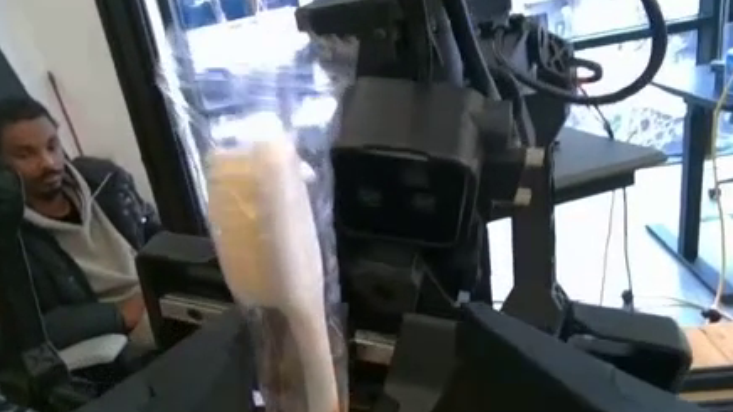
Tell me how far the end effector's fingertips are from the toothbrush.
Answer: Looks like 0.032 metres.
